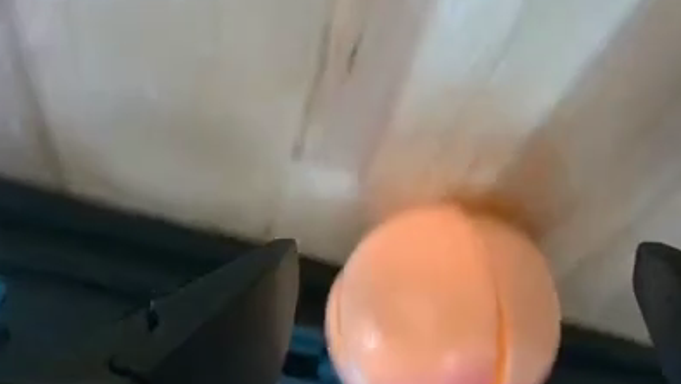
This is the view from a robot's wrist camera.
[request] Which is the far one, the pink-orange ball located at column 441, row 317 or pixel column 47, row 165? Tell me briefly.
[reply] Pixel column 47, row 165, I'd say.
[request] Is the camera more than 3 inches away from pixel column 355, row 0? (yes/no)
[reply] yes
[request] In this picture, how far from the camera is pixel column 355, row 224? Tell me briefly.
[reply] Roughly 6.0 inches from the viewpoint.
[request] Calculate the distance from the pink-orange ball located at column 441, row 317 to pixel column 526, row 156. Tell me briefly.
[reply] Around 1.5 inches.
